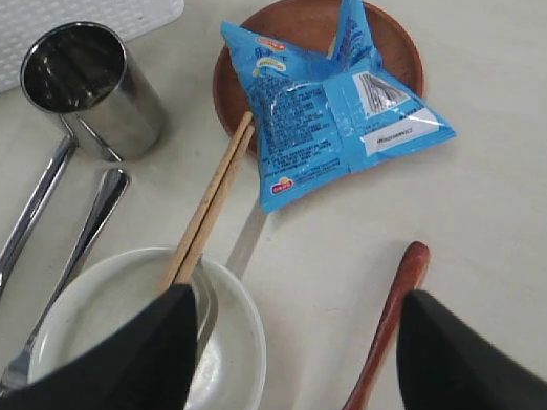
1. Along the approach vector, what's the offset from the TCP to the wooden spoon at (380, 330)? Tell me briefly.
Roughly 6.7 in ahead of the tips.
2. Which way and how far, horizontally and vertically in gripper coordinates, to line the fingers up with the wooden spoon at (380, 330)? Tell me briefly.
You'd move 2.3 in right and 4.6 in down.
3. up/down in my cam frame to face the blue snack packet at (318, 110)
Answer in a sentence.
It has to go up to point at the blue snack packet at (318, 110).
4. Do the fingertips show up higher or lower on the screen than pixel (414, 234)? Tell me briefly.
The fingertips are lower in the image.
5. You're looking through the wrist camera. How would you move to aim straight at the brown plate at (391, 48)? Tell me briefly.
You'd go 3.1 in right and 1.6 in up.
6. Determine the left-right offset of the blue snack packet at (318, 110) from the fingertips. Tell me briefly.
It comes to 0.8 in right.
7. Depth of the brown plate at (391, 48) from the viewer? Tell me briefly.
Its depth is about 15.0 in.
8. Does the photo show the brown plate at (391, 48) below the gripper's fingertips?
No.
